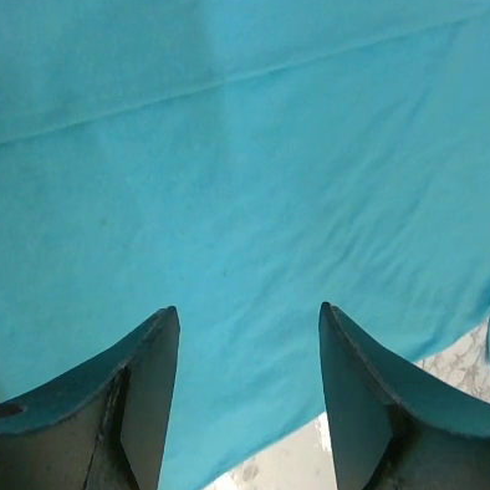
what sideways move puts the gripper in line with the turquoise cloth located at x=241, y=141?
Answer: 0.3 centimetres to the left.
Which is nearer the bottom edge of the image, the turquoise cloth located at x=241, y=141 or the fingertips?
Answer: The fingertips.
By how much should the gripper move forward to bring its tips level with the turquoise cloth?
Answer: 12.0 centimetres.
